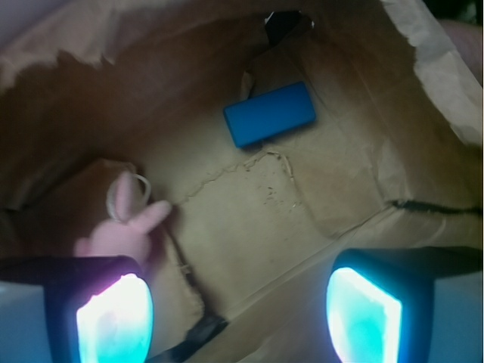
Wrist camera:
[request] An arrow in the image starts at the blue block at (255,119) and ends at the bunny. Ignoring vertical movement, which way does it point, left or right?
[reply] left
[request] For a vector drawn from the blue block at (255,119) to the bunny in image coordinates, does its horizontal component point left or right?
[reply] left
